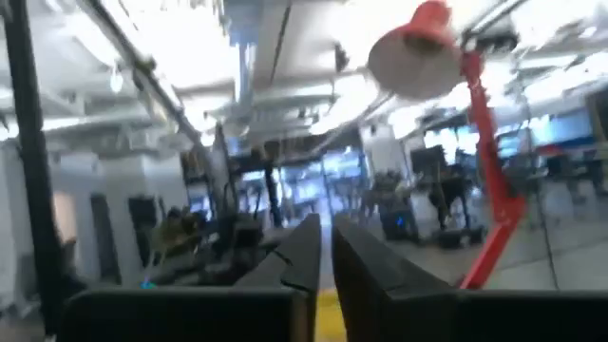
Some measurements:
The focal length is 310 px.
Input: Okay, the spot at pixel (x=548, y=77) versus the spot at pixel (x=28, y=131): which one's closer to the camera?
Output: The spot at pixel (x=28, y=131)
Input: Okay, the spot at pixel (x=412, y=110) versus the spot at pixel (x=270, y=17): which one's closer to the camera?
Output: The spot at pixel (x=270, y=17)
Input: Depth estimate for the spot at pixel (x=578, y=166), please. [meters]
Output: 4.11 metres
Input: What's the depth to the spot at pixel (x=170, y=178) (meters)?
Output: 4.60 metres
